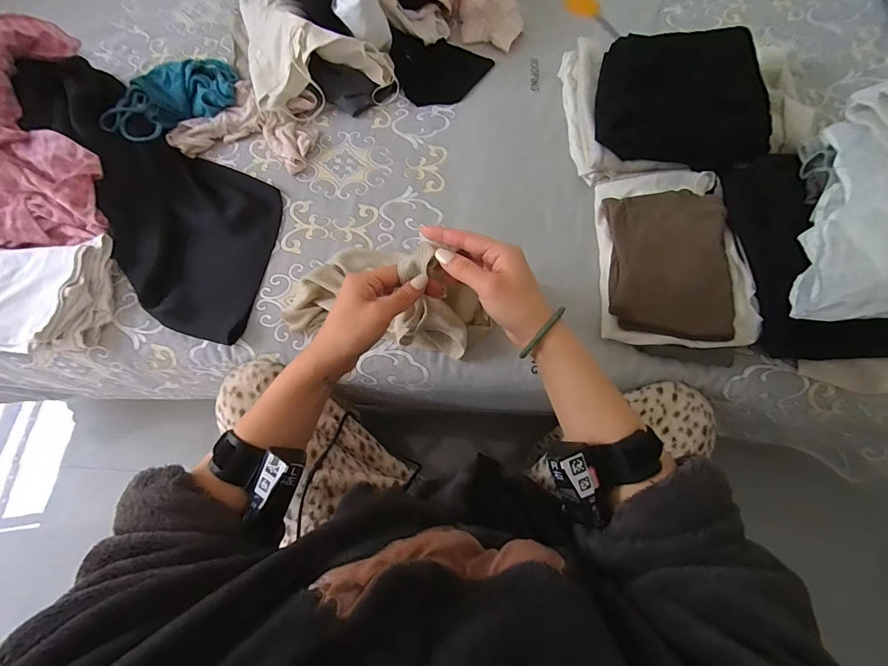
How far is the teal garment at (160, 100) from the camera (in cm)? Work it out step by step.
Edge pixels: (99, 124), (235, 72)
Physical span ~ 27.4 cm
Span in pixels = sqrt((235 - 99)**2 + (124 - 72)**2) = 146 px
Focal length ~ 390 px
Depth = focal length * physical span / span in pixels = 390 * 27.4 / 146 = 73.2 cm
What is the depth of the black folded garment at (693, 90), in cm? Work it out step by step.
Edge pixels: (594, 104), (770, 104)
Physical span ~ 28.5 cm
Span in pixels = 770 - 594 = 176 px
Depth = focal length * physical span / span in pixels = 390 * 28.5 / 176 = 63.2 cm
